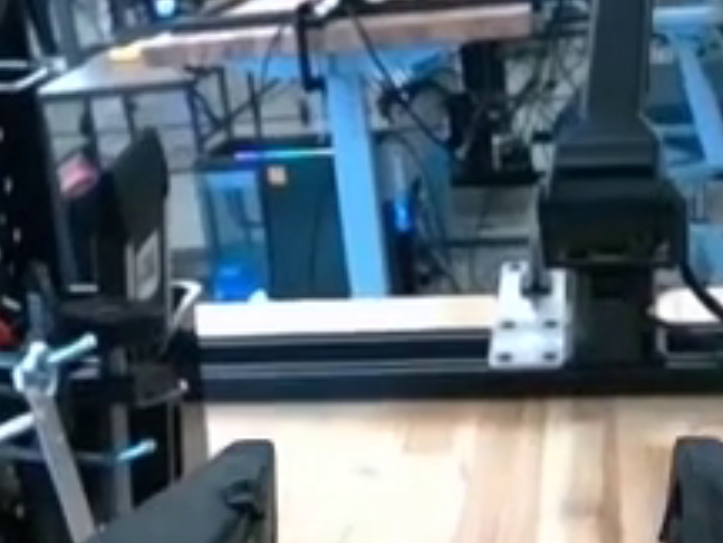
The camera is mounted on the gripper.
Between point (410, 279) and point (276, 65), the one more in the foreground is point (276, 65).
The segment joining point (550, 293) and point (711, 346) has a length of 134 mm.
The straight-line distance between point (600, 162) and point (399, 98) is 1817 mm.
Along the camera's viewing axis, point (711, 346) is 719 mm out.
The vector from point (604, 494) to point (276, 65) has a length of 1779 mm.
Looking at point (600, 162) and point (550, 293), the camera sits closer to point (600, 162).
